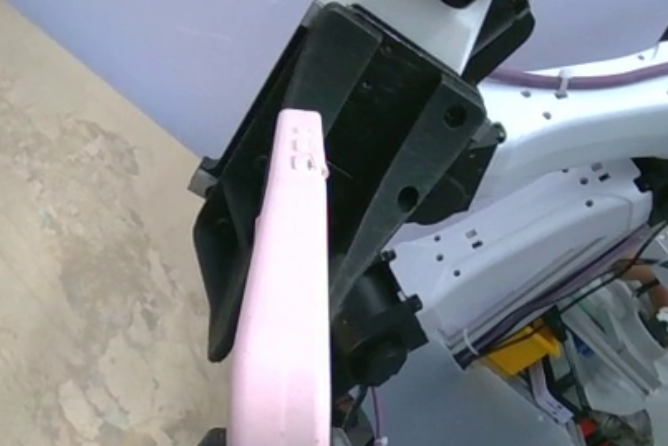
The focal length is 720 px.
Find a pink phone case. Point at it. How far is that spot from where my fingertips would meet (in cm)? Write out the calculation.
Where the fingertips would meet: at (281, 442), depth: about 14.8 cm
Pink phone case: at (280, 385), depth: about 9.1 cm
Ahead = object depth - fingertip depth = 9.1 - 14.8 = -5.7 cm
Right of the fingertips: about 0.3 cm
Down from the fingertips: about -1.7 cm
Straight-line distance = sqrt(ahead^2 + right^2 + down^2) = sqrt((-5.7)^2 + 0.3^2 + (-1.7)^2) = 6.0 cm
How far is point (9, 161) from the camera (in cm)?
56.3
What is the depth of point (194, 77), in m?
0.763
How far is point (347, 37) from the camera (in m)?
0.237
